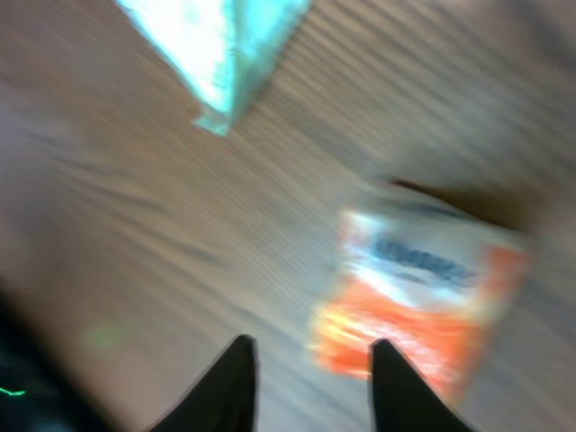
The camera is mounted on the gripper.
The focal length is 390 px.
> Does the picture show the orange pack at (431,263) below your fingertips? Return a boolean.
False.
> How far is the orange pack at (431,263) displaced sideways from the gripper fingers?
My estimate is 33 mm to the right.
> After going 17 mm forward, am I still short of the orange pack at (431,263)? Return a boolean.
True
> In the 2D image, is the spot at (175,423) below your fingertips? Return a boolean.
True.
